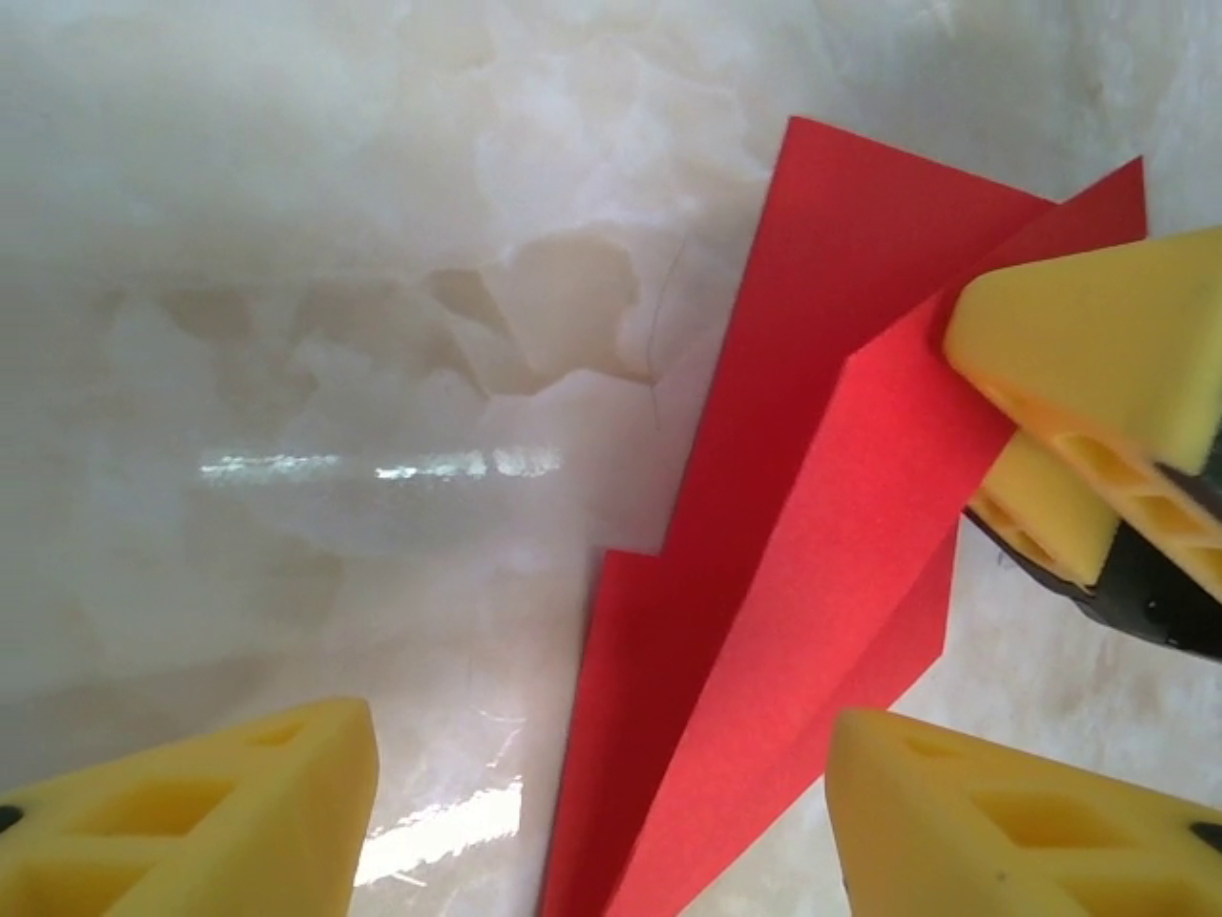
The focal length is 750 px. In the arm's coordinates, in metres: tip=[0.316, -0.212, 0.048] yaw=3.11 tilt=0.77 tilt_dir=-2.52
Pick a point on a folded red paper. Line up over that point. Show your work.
Folded red paper: pixel (804, 574)
Going straight down, the gripper lands at: (473, 673)
Offset right in the image ≈ 0.044 m
Offset up in the image ≈ 0.016 m
Image right, in the arm's axes = (cos(yaw), sin(yaw)) = (cos(3.11), sin(3.11)) = (-1.000, 0.032)
Image up, in the arm's axes = (-sin(yaw), cos(yaw)) = (-0.032, -1.000)
Move = offset right · image right + offset up · image up = 0.044 · (-1.000, 0.032) + 0.016 · (-0.032, -1.000) = (-0.045, -0.015) m
Goal = tip + move = (0.316, -0.212) + (-0.045, -0.015) = (0.271, -0.227) m
Length of the move = √((-0.045)² + (-0.015)²) = 0.047 m
Lined up before the move (within 0.02 m)? 0.047 ≥ 0.02, so no
